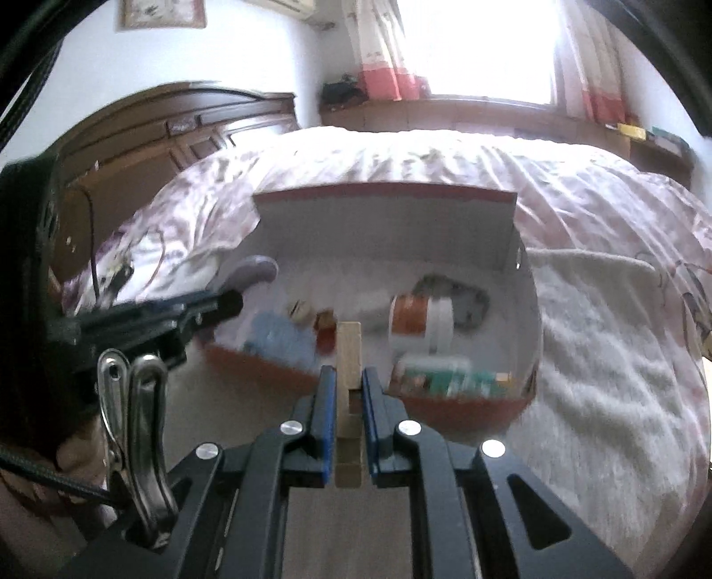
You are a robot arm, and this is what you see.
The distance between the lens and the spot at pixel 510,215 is 19 cm.
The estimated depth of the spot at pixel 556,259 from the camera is 23 cm.
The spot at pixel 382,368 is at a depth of 20 cm.
